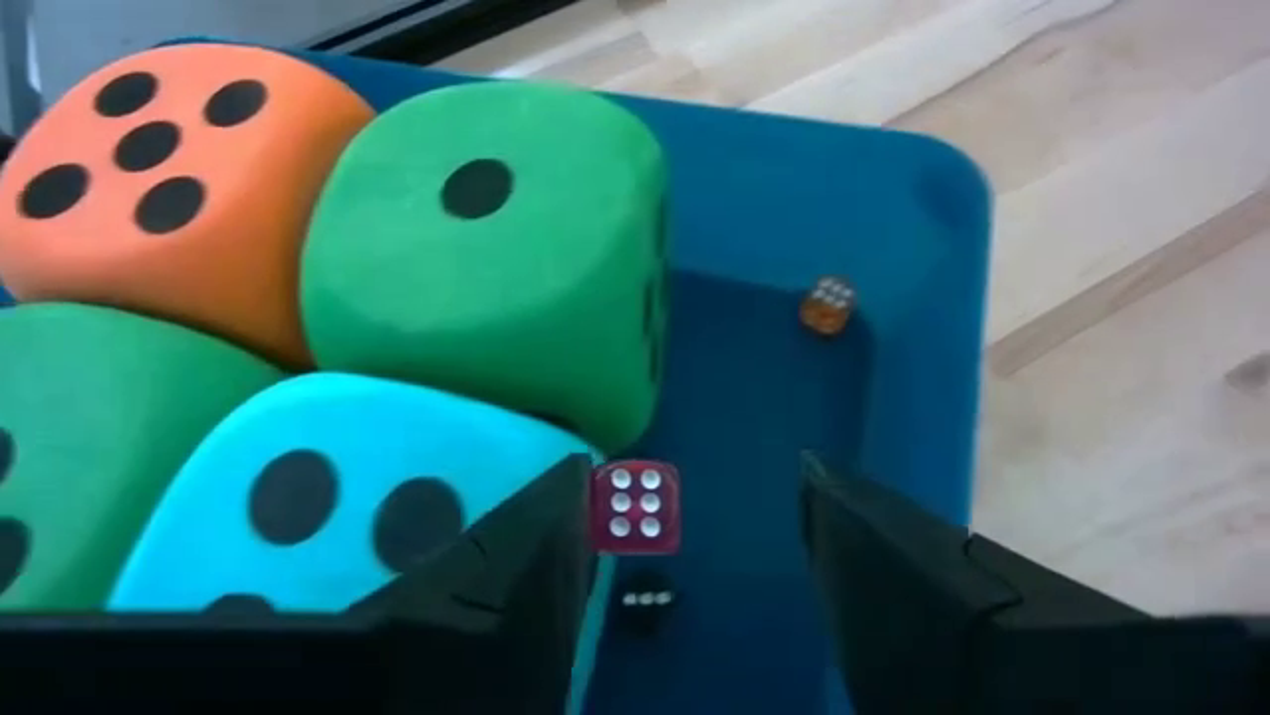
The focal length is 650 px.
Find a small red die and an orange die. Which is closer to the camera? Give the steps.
Small red die: pixel (637, 483), depth: about 10.3 cm
Orange die: pixel (169, 167), depth: about 15.2 cm
Compare the depths: 10.3 < 15.2
Answer: small red die
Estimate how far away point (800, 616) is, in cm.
17.8
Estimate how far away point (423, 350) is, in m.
0.133
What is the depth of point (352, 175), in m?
0.149
